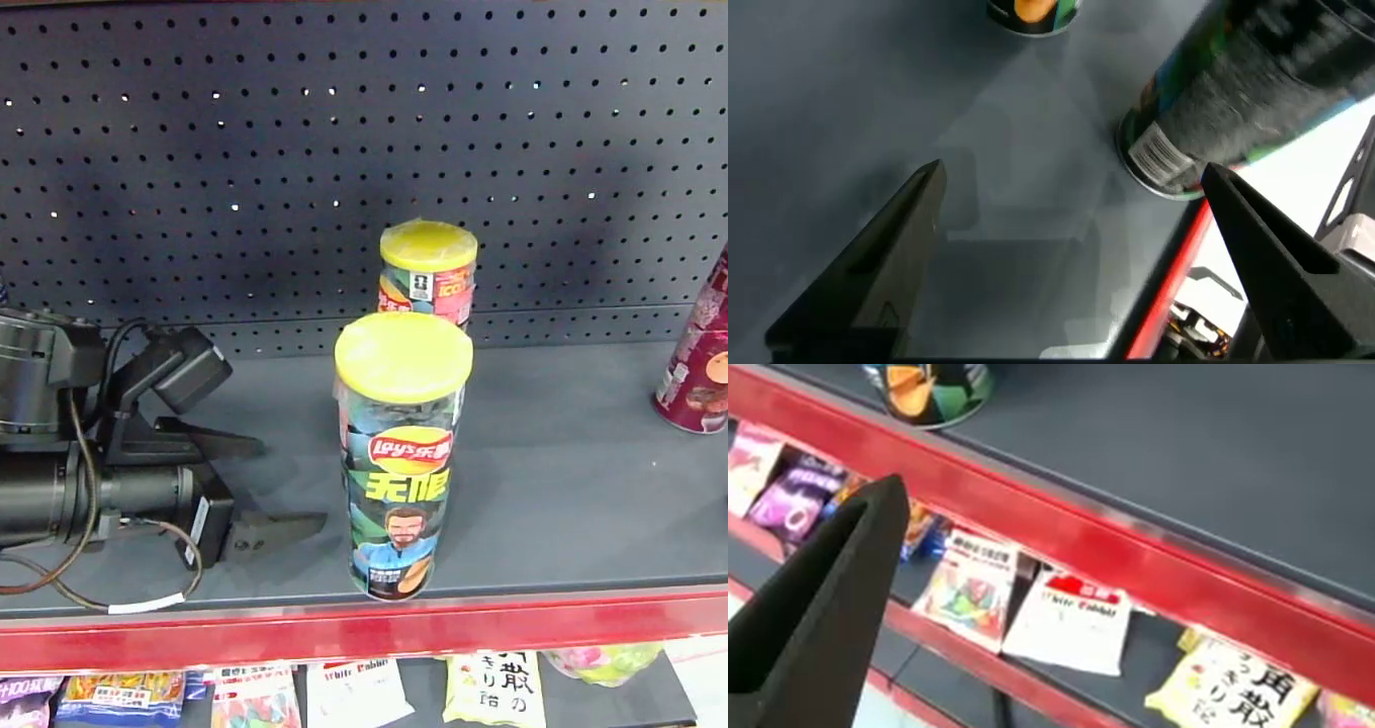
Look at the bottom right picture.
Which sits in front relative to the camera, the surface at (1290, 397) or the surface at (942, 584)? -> surface at (1290, 397)
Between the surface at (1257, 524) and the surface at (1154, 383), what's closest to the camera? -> surface at (1257, 524)
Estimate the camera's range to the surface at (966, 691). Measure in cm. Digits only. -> 120.5
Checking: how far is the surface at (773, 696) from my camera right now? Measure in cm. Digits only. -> 8.2
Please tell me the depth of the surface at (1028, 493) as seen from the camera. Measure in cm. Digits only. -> 34.2
